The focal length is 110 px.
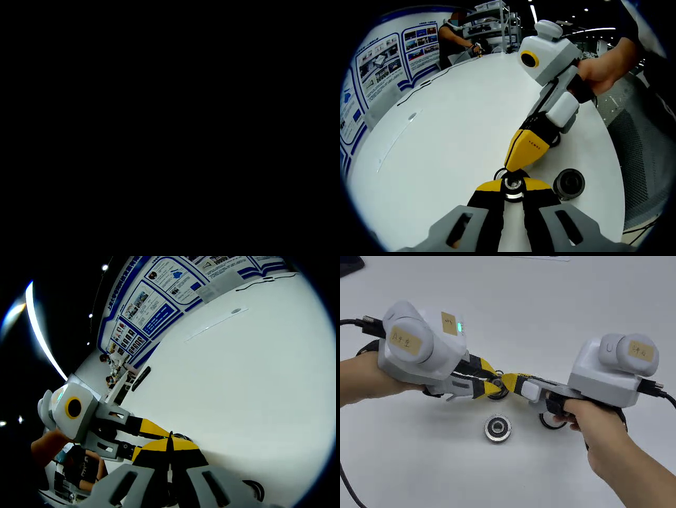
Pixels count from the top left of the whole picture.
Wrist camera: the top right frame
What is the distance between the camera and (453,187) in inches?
5.23

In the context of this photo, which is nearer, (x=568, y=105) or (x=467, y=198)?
(x=568, y=105)

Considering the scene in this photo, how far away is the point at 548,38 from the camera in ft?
0.326

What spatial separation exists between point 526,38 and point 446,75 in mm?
783

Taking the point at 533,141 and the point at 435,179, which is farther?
the point at 435,179

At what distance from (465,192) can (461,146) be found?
3.47 inches

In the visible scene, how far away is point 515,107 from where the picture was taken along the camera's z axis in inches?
10.30

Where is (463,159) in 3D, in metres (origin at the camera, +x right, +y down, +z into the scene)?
(-0.078, 0.050, 0.168)

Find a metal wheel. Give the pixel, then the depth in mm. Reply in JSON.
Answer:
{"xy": [513, 190], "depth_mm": 117}

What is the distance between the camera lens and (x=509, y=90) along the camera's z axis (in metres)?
0.332

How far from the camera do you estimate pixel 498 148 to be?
0.181m

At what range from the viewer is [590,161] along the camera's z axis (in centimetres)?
14.5

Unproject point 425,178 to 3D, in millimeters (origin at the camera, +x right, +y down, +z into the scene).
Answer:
(-148, 86, 139)

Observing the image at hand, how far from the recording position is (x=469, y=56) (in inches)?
49.60

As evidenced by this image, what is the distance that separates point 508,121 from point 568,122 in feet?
0.446

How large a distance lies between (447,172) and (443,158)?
0.031 metres

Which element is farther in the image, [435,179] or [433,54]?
[433,54]

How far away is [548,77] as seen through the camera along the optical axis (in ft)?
0.433
